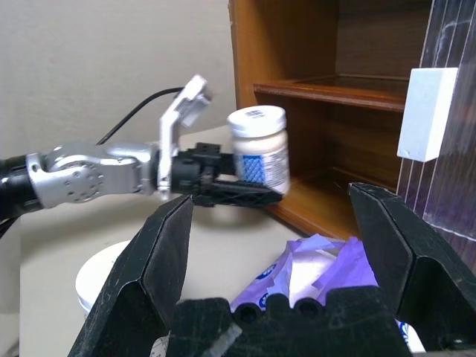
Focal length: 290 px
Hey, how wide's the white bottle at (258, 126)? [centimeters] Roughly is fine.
about 5 cm
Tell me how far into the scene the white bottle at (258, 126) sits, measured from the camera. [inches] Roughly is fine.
about 11 in
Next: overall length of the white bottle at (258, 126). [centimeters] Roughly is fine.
about 8 cm
